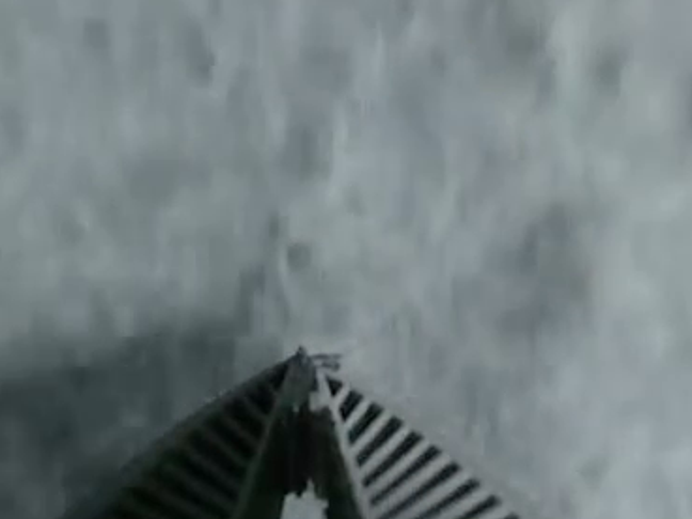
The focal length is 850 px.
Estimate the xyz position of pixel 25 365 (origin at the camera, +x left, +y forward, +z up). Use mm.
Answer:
(57, 152, -19)

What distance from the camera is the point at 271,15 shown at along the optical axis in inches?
6.65

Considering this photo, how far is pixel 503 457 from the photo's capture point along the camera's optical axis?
0.471 ft

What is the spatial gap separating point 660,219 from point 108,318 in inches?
4.00

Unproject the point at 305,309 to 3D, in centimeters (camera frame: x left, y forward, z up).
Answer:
(0.7, 15.2, -0.9)

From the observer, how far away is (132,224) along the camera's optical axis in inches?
6.23

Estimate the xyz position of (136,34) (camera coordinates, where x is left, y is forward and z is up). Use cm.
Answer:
(4.2, 16.9, 4.5)

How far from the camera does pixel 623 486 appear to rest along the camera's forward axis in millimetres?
141

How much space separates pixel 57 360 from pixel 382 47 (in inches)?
3.32

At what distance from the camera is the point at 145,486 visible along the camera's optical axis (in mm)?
101

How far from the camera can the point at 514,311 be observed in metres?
0.150

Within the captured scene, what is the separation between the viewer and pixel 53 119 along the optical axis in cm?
16.5

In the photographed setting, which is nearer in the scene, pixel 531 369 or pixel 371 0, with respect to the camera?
pixel 531 369

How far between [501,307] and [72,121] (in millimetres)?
89

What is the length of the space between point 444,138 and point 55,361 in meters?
0.082

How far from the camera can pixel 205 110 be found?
164mm

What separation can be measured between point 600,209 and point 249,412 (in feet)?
0.251

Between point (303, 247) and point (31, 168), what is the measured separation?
55 millimetres

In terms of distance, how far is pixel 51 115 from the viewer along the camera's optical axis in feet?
0.542
